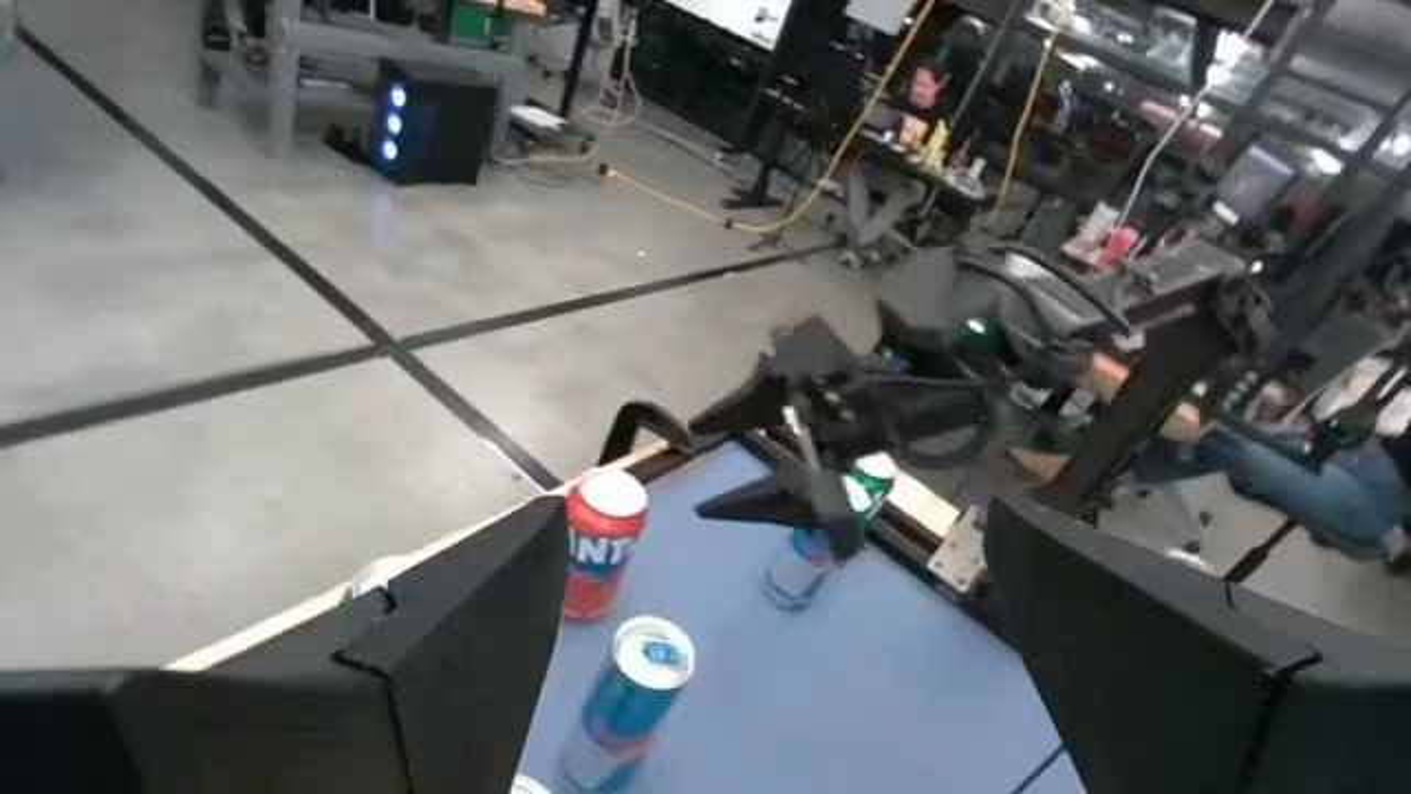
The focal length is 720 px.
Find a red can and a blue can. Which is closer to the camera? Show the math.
Red can: pixel (609, 495), depth ~ 53.8 cm
Blue can: pixel (649, 664), depth ~ 42.3 cm
Depths: 42.3 < 53.8
Answer: blue can
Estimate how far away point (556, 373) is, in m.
2.277
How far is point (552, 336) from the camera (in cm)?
243.5
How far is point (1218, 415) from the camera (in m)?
1.703
